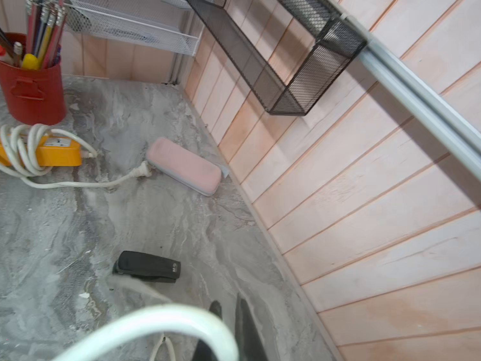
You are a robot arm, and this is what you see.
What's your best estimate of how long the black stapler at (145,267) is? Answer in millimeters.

~99 mm

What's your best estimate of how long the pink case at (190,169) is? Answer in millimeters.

~167 mm

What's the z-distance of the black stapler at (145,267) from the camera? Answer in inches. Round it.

~13 in

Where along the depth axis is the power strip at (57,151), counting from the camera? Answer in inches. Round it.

~14 in

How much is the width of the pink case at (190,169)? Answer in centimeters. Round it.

~7 cm

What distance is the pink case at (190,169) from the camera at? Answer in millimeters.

~487 mm

